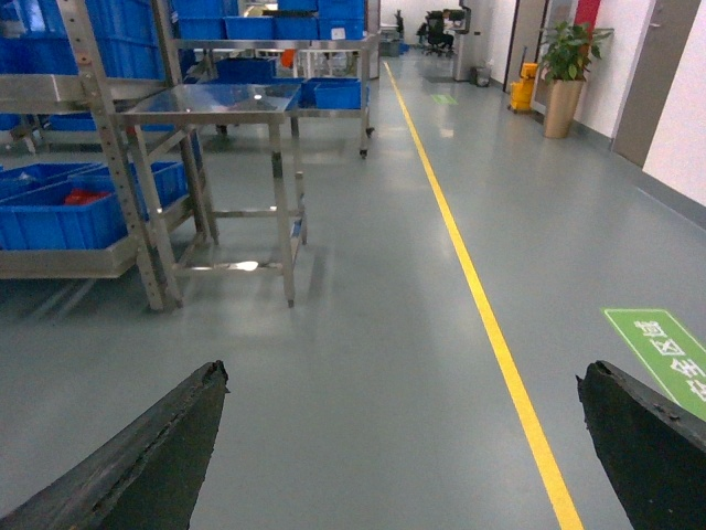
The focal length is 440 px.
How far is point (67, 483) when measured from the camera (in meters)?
0.07

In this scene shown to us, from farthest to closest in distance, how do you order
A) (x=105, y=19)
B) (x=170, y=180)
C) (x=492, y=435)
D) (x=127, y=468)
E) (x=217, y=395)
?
(x=170, y=180) > (x=105, y=19) > (x=492, y=435) > (x=217, y=395) > (x=127, y=468)

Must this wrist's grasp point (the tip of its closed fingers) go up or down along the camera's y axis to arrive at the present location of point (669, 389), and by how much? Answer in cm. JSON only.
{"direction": "down", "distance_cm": 35.8}

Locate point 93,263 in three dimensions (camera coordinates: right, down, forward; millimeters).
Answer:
(-917, -37, 1512)

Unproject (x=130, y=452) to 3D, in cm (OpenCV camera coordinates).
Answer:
(-3.6, 2.8, 7.0)

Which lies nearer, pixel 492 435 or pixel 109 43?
pixel 492 435

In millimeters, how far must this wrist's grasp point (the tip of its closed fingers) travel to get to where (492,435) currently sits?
1327

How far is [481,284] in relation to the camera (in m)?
2.02

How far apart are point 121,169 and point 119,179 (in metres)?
0.04

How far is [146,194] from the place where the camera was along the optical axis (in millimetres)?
1565

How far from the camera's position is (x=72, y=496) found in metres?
0.06

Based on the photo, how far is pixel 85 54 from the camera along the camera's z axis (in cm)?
129.2

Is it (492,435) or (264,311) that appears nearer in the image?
(492,435)

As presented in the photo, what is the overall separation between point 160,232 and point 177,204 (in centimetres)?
48.0

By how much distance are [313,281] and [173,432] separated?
6.431 feet

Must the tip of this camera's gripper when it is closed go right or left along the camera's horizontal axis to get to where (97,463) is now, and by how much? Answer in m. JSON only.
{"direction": "left", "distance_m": 0.050}

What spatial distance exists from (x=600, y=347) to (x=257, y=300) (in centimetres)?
136.2

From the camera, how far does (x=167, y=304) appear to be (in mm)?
1819

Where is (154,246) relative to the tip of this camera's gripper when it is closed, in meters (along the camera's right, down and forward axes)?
(-0.809, -0.129, 1.616)

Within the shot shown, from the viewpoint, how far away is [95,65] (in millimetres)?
1316

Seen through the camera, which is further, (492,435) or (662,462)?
(492,435)

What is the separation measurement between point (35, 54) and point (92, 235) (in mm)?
752

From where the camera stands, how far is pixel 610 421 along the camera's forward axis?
0.296 feet

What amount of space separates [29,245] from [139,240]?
0.34 meters

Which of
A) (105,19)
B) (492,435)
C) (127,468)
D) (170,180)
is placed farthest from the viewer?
(170,180)

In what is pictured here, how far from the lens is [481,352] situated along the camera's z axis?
1.61 meters

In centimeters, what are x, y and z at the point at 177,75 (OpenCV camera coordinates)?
(-80.3, -86.8, 192.8)
